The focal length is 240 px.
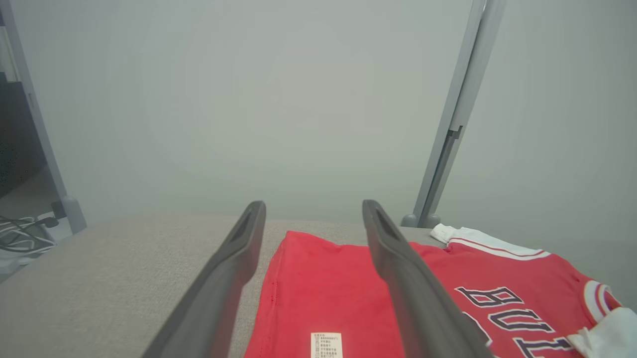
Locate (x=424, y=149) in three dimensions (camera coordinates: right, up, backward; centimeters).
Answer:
(27.9, 10.7, -64.3)

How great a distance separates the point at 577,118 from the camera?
0.61 m

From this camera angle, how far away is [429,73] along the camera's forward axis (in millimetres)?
568

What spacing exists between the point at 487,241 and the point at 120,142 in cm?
80.1

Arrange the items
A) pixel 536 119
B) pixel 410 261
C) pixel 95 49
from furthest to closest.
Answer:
pixel 536 119, pixel 95 49, pixel 410 261

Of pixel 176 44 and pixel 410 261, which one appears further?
pixel 176 44

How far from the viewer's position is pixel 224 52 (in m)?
0.52

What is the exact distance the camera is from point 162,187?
2.081ft

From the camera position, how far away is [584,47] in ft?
1.79

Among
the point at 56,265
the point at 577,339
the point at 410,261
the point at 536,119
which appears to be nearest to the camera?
the point at 410,261

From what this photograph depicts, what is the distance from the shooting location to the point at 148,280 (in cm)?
26.1

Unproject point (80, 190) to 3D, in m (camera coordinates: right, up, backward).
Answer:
(-0.637, 0.000, -0.621)

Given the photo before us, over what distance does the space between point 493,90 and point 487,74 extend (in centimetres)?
4.3

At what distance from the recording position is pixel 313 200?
2.230 ft

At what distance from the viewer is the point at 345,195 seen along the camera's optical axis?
681 millimetres

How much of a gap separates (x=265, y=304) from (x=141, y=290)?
13.2 cm

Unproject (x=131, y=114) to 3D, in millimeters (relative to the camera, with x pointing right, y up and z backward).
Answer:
(-442, 180, -556)

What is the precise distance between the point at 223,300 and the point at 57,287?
321mm

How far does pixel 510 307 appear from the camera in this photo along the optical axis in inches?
10.22

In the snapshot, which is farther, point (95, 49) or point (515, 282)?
point (95, 49)

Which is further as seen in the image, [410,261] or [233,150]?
[233,150]

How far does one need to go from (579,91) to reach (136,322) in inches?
39.09

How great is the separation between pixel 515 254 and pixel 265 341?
14.12 inches
